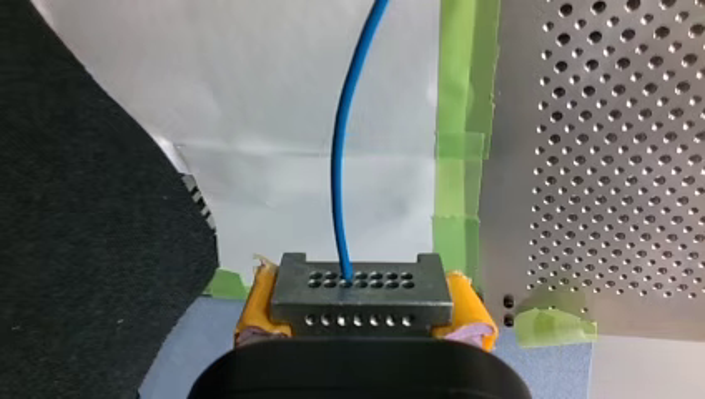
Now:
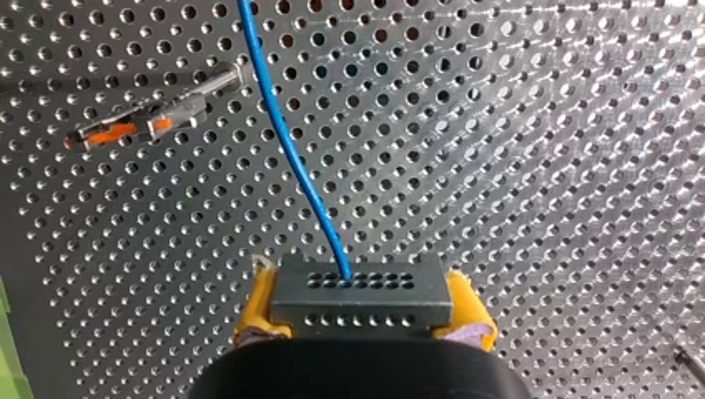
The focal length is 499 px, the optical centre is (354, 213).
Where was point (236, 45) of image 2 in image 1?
out of view
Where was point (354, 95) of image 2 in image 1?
out of view
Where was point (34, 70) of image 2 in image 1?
out of view
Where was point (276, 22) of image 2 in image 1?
out of view
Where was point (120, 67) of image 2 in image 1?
out of view
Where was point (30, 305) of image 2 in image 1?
[511, 152]
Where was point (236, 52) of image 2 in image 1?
out of view
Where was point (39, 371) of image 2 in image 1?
[493, 215]
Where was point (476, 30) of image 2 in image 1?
out of view
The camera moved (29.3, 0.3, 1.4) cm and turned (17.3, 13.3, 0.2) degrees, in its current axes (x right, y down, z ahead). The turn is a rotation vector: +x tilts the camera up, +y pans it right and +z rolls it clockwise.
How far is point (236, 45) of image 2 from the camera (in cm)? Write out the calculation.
In image 1: out of view, so can't triangulate
Depth by eye ≈ 32.3 cm
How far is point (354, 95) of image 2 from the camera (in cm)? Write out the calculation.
In image 1: out of view, so can't triangulate
Depth by eye ≈ 33.4 cm
